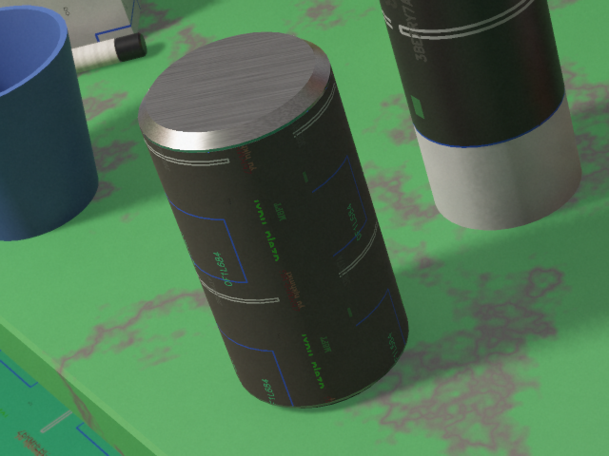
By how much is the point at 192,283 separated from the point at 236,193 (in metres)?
0.14

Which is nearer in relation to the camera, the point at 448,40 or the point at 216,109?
the point at 216,109

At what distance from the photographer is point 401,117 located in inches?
28.45

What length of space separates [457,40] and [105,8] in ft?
0.95

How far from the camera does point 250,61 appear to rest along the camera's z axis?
1.794 feet

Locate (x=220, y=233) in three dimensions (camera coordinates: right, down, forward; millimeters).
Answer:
(-28, 2, 540)

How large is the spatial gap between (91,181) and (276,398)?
0.621 ft

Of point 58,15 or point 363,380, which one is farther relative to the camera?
point 58,15

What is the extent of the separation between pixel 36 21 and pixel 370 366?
0.25 meters

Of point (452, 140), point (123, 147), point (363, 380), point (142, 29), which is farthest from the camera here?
point (142, 29)

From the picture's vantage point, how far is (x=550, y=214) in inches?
25.22

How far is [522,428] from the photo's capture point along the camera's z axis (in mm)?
553

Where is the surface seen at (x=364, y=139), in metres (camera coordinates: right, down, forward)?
(0.026, -0.039, 0.717)

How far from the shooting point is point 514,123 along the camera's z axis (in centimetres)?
61.2

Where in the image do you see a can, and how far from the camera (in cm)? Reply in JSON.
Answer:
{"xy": [277, 217], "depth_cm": 53.4}

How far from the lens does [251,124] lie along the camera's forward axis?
517mm

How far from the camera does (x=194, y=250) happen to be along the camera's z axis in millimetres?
558

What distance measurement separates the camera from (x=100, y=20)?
2.741 ft
